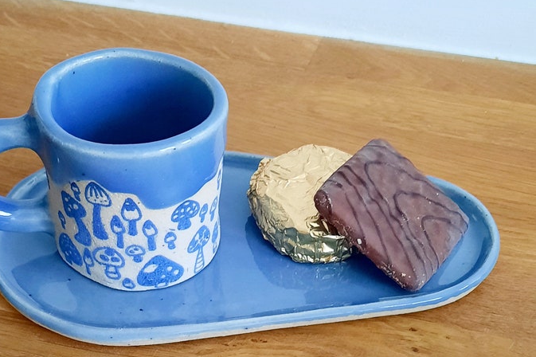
the mug rim at (138, 147) to point (133, 190) dist ... 0.021 m
depth to the blue ceramic tray at (226, 280) ... 0.577 m
lens-to-mug rim distance ... 0.525 m
the chocolate covered biscuit camera distance ... 0.568 m
measured depth of the gold foil wrapper ... 0.580 m
the blue ceramic mug observed depth ... 0.525 m
far object point (133, 190) vs point (403, 76) ... point (403, 76)
est. distance the gold foil wrapper at (296, 203) to the chocolate covered biscuit at (391, 214) ... 0.046 m
